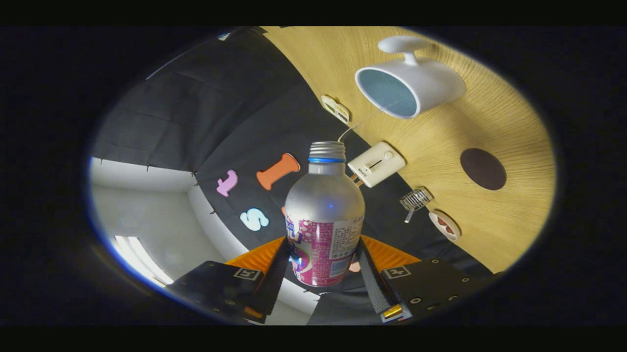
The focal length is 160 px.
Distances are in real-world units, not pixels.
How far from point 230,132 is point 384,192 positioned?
108.3 centimetres

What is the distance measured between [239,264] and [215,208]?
1317 millimetres

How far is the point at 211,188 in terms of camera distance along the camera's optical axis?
1.104 metres

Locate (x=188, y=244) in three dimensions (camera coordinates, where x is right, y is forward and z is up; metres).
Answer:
(-1.286, 1.091, -0.707)

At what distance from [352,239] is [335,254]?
19mm

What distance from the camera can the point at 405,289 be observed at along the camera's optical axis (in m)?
0.051

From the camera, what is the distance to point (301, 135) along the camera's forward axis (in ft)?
2.944

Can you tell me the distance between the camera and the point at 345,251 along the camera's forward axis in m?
0.113

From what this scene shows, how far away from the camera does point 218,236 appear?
1329mm

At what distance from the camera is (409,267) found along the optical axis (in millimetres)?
69

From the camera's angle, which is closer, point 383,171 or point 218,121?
point 383,171

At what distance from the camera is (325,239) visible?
0.104 meters

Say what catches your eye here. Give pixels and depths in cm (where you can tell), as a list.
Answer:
- small round dish (445,225)
- silver bottle (324,215): 10.0 cm
- dark round coaster (483,168)
- wooden table (490,122)
- tiny wire basket (415,199)
- small oval plate (335,108)

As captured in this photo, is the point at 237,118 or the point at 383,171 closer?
the point at 383,171

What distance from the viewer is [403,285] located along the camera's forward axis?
55 mm

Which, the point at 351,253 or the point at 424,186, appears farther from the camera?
the point at 424,186

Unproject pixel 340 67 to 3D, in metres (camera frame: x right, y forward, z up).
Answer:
(0.051, 0.265, 0.294)

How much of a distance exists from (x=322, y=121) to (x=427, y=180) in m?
0.684
